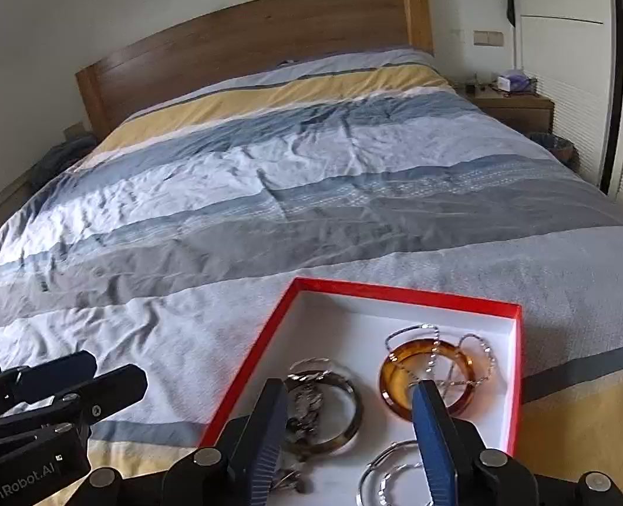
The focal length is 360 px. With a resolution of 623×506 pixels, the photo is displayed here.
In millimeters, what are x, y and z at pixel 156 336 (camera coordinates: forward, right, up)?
(378, -178, -89)

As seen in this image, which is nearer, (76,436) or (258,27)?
(76,436)

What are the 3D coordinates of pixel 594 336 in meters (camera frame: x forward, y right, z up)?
(0.244, 0.250, -0.067)

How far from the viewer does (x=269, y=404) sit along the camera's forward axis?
0.10 m

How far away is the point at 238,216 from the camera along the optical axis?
0.57 meters

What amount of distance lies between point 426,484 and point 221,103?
142.0 cm

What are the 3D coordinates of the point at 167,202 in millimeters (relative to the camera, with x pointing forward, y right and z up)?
(717, -304, 112)

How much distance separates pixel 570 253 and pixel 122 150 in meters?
1.51

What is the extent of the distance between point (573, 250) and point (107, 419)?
0.54 metres

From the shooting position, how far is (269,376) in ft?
0.96

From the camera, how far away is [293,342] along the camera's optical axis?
1.053ft

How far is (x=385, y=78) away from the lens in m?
1.25

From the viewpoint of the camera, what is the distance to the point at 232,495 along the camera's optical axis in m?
0.07

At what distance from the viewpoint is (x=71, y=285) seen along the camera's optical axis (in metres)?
0.52

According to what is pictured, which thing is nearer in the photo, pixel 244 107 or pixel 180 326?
pixel 180 326

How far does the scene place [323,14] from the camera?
1454 mm

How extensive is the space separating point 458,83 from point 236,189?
150.1 cm

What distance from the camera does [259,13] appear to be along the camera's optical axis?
1.46 metres

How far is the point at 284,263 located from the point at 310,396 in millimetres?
186

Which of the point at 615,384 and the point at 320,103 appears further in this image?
the point at 320,103

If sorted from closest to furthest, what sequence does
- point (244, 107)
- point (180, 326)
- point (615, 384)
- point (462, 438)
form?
point (462, 438), point (615, 384), point (180, 326), point (244, 107)

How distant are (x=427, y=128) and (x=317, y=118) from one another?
13.58 inches

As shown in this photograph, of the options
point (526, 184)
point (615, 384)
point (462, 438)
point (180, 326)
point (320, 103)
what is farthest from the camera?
point (320, 103)
